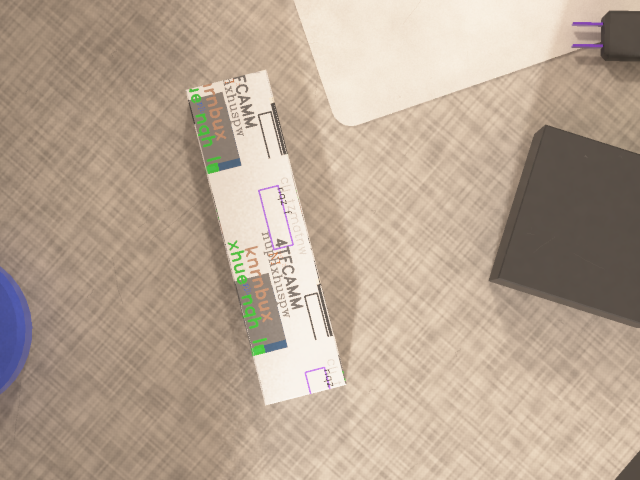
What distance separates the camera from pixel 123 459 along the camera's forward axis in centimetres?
111.1

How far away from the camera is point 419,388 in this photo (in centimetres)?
111.4

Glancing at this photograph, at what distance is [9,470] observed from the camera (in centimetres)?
111.1

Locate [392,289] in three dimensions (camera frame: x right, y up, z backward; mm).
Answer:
(42, -29, -1117)

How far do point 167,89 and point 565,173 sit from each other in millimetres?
237

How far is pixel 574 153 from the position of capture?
1.07 metres

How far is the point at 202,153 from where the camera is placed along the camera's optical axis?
1.08 meters

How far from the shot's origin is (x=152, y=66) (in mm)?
1122

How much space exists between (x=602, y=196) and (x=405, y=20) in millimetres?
159

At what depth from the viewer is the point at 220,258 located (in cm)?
111.7

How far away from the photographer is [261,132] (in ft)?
3.55

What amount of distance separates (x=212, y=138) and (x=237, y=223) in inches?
1.96

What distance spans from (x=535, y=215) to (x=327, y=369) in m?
0.14

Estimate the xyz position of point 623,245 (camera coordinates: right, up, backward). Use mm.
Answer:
(167, -3, -1064)
